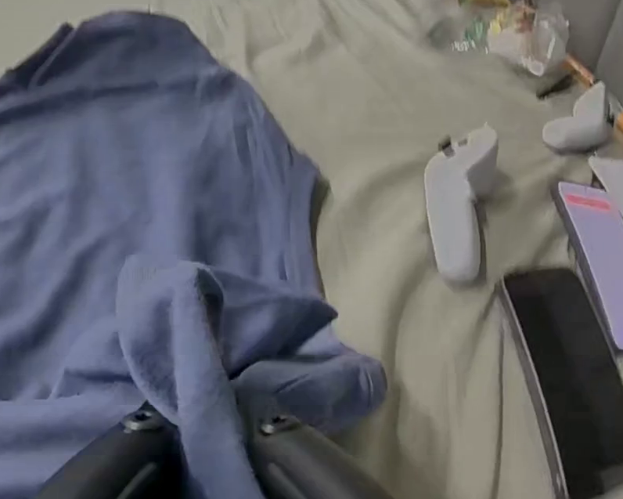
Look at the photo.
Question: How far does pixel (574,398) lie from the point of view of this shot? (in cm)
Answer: ~24.9 cm.

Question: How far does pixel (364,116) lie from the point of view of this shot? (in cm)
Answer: ~39.9 cm.

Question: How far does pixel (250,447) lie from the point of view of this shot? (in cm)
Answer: ~8.7 cm.

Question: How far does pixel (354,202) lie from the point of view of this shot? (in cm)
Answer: ~32.9 cm.

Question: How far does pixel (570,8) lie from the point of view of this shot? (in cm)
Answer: ~54.7 cm.

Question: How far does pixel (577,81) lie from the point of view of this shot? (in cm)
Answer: ~54.1 cm.

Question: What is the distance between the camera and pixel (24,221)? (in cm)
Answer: ~26.4 cm.

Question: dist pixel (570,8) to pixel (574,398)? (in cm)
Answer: ~58.3 cm.

